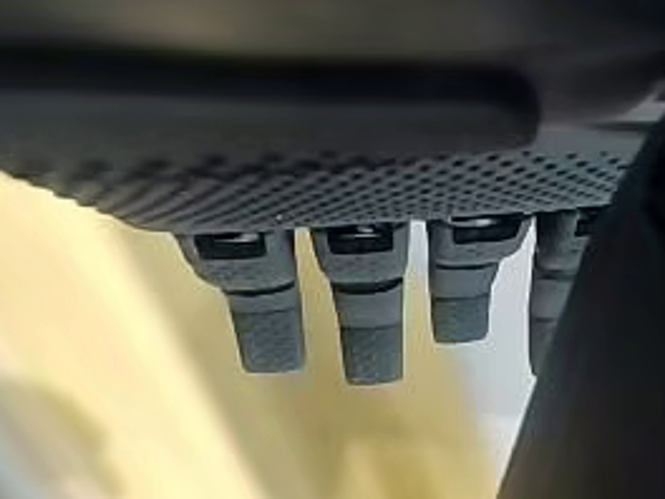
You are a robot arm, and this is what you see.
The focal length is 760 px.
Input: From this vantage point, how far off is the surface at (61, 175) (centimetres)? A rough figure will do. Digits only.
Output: 8
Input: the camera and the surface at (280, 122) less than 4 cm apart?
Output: No
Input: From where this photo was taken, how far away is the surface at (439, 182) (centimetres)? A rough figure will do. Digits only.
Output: 8
